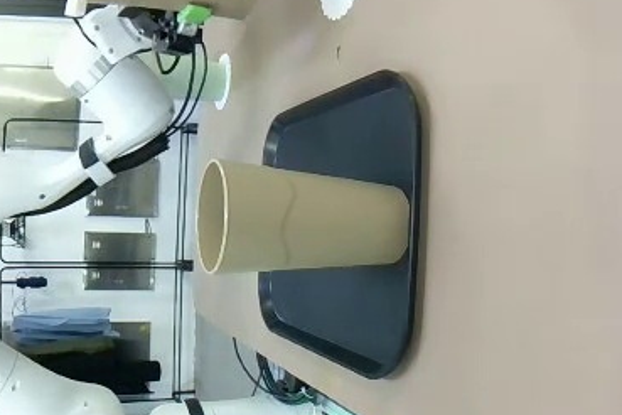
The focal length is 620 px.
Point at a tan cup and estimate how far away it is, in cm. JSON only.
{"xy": [267, 220], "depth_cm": 42.7}
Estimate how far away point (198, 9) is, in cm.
53.7
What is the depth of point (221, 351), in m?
3.927
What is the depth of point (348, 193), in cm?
46.1
